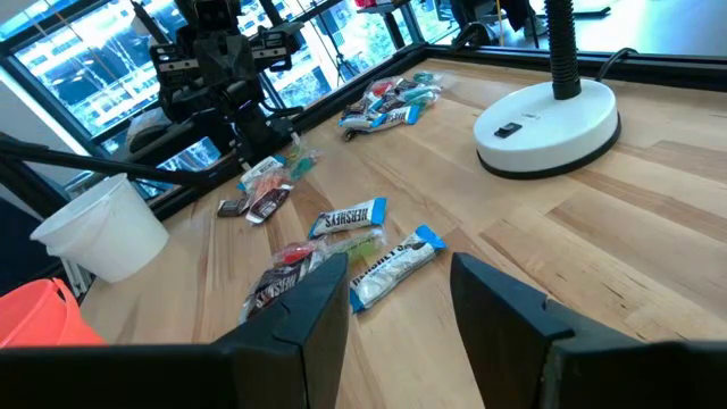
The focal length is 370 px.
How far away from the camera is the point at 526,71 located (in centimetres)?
49.9

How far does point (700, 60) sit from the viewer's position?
1.028ft

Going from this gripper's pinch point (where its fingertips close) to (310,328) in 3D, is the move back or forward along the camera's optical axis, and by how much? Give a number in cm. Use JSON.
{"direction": "back", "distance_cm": 4.6}

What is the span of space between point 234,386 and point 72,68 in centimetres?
405.9

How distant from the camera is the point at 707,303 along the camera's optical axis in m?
0.190

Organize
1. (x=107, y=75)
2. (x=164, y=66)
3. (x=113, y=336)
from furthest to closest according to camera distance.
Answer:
(x=107, y=75) > (x=164, y=66) > (x=113, y=336)

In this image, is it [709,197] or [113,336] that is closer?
[709,197]

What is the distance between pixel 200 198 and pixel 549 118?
0.615 meters

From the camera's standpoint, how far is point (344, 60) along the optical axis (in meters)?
3.461

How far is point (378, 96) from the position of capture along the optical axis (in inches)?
24.89

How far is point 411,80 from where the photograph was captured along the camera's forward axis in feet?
2.150

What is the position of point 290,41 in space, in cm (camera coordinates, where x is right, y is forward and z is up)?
(-11.5, 53.5, 24.0)

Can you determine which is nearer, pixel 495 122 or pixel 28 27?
pixel 495 122

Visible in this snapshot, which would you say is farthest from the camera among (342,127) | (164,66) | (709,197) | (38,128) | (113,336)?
(38,128)

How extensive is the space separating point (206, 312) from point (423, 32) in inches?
138.13

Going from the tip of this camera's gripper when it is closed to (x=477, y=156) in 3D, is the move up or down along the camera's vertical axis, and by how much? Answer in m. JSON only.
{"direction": "up", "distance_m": 0.071}

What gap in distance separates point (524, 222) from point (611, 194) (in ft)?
0.212

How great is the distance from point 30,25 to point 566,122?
4.063m

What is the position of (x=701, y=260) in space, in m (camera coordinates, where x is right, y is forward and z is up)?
(0.190, 0.208, -0.031)

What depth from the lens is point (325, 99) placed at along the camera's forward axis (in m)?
0.760

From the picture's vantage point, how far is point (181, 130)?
3.610 ft

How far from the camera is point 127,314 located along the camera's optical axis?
1.531 ft

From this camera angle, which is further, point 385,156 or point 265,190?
point 265,190

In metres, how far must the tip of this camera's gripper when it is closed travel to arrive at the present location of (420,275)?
0.190

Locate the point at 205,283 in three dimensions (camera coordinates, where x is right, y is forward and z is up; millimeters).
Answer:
(-197, 440, -93)

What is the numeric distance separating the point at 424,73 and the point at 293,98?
302.1cm

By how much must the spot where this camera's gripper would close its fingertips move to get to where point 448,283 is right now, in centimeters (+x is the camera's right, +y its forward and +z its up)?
(4.9, 16.7, -4.0)
